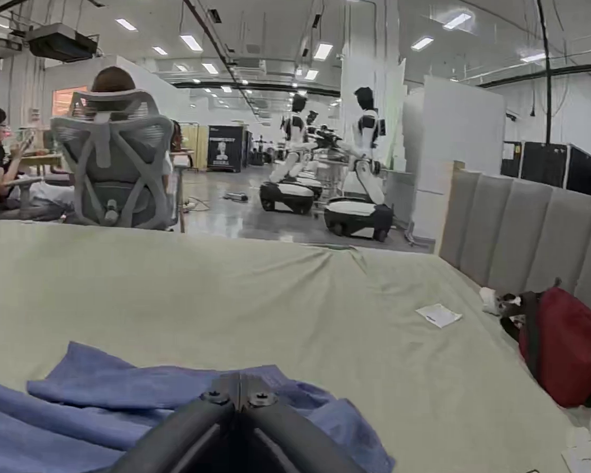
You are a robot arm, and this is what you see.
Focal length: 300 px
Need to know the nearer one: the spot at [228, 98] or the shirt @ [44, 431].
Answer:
The shirt @ [44, 431]
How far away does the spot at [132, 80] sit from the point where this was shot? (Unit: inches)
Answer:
37.7 in
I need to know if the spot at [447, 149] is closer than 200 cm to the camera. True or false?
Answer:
False
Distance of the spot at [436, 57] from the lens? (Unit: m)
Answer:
6.313 m
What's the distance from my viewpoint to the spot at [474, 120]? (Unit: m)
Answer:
2.718 m
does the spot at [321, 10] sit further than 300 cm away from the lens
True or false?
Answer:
True
